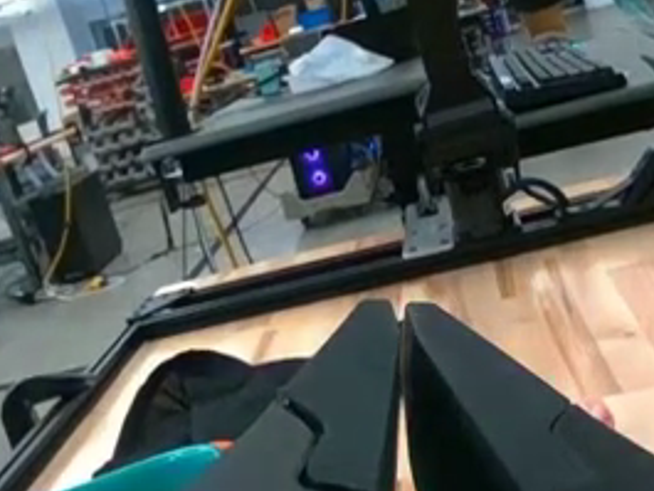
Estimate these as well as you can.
need distance the point at column 556, row 344 to the point at column 11, row 201
Measure in meters. Tell me briefly.

Approximately 4.298 m.

Q: distance between the point at column 309, row 472 and the point at column 35, row 28? Measure in meters. Tell me briefly.

Roughly 5.547 m in a straight line.

Quick one: depth of the point at column 35, row 28? Measure in meters. Tell me briefly.

Close to 5.080 m.

